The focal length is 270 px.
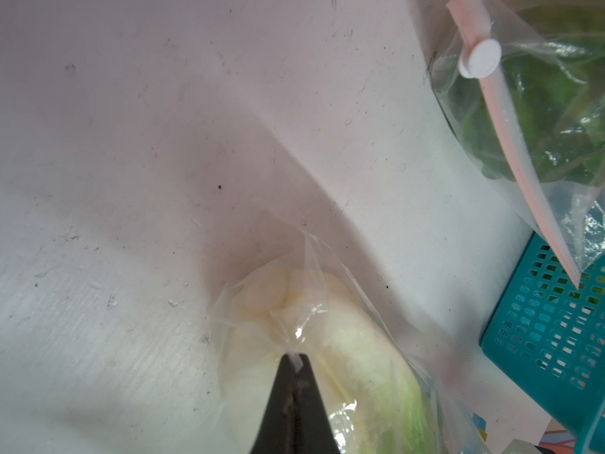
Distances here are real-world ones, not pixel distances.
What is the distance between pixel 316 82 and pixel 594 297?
13.28 inches

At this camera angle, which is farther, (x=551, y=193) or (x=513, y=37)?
(x=551, y=193)

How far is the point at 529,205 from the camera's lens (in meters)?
0.19

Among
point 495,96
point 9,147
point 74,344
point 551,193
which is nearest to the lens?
point 9,147

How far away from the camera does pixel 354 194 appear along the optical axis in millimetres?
177

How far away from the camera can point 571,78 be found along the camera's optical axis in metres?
0.14

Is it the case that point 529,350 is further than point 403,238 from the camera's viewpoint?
Yes

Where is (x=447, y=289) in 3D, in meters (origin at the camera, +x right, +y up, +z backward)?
(0.143, -0.057, -0.271)

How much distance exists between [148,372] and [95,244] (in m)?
0.07

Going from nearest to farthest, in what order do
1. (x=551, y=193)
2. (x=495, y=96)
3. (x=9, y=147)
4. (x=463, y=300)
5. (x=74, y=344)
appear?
1. (x=9, y=147)
2. (x=74, y=344)
3. (x=495, y=96)
4. (x=551, y=193)
5. (x=463, y=300)

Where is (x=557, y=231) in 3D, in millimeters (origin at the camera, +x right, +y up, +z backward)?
(186, -3, -203)

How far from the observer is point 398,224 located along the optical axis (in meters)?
0.20

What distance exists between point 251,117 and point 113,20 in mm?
62

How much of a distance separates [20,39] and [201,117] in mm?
62

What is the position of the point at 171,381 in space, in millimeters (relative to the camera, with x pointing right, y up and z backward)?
(-70, -77, -142)

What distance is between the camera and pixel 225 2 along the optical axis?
114 mm

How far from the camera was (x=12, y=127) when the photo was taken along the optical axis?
0.09 metres

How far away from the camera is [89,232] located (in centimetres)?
10.7

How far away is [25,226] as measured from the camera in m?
0.10

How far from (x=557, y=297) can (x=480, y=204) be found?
0.457ft

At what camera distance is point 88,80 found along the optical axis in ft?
0.32

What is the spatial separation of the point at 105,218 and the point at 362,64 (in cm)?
15.5

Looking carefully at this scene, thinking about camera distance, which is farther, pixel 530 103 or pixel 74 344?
pixel 530 103
